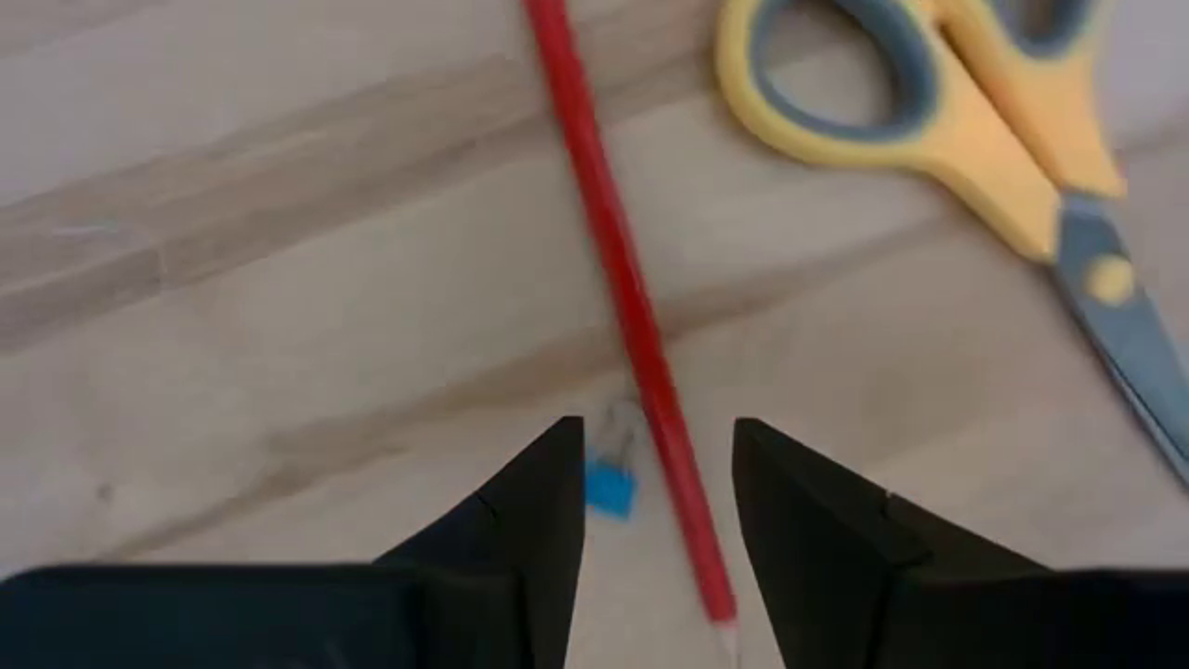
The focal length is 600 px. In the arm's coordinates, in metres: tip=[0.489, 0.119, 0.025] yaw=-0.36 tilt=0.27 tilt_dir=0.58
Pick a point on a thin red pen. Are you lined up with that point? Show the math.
Thin red pen: at (719, 603)
Going straight down, the gripper lands at: (629, 407)
Offset right in the image ≈ 0.022 m
Offset up in the image ≈ -0.047 m
Image right, in the arm's axes = (cos(yaw), sin(yaw)) = (cos(-0.36), sin(-0.36)) = (0.936, -0.352)
Image up, in the arm's axes = (-sin(yaw), cos(yaw)) = (0.352, 0.936)
Move = offset right · image right + offset up · image up = 0.022 · (0.936, -0.352) + (-0.047) · (0.352, 0.936) = (0.004, -0.052) m
Goal = tip + move = (0.489, 0.119) + (0.004, -0.052) = (0.493, 0.067) m
Distance to move = √(0.004² + (-0.052)²) = 0.052 m
Lined up (within 0.02 m)? 0.052 ≥ 0.02, so no
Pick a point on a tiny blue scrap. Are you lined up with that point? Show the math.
Tiny blue scrap: at (608, 480)
Going straight down, the gripper lands at: (629, 407)
Offset right in the image ≈ -0.005 m
Offset up in the image ≈ -0.016 m
Image right, in the arm's axes = (cos(yaw), sin(yaw)) = (cos(-0.36), sin(-0.36)) = (0.936, -0.352)
Image up, in the arm's axes = (-sin(yaw), cos(yaw)) = (0.352, 0.936)
Move = offset right · image right + offset up · image up = -0.005 · (0.936, -0.352) + (-0.016) · (0.352, 0.936) = (-0.010, -0.013) m
Goal = tip + move = (0.489, 0.119) + (-0.010, -0.013) = (0.479, 0.106) m
Distance to move = √((-0.010)² + (-0.013)²) = 0.016 m
Lined up (within 0.02 m)? 0.016 < 0.02, so yes
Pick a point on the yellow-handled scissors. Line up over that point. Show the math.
Yellow-handled scissors: at (993, 127)
Going straight down, the gripper lands at: (629, 407)
Offset right in the image ≈ 0.073 m
Offset up in the image ≈ 0.059 m
Image right, in the arm's axes = (cos(yaw), sin(yaw)) = (cos(-0.36), sin(-0.36)) = (0.936, -0.352)
Image up, in the arm's axes = (-sin(yaw), cos(yaw)) = (0.352, 0.936)
Move = offset right · image right + offset up · image up = 0.073 · (0.936, -0.352) + 0.059 · (0.352, 0.936) = (0.089, 0.030) m
Goal = tip + move = (0.489, 0.119) + (0.089, 0.030) = (0.578, 0.149) m
Distance to move = √(0.089² + 0.030²) = 0.094 m
Already lined up (within 0.02 m)? 0.094 ≥ 0.02, so no
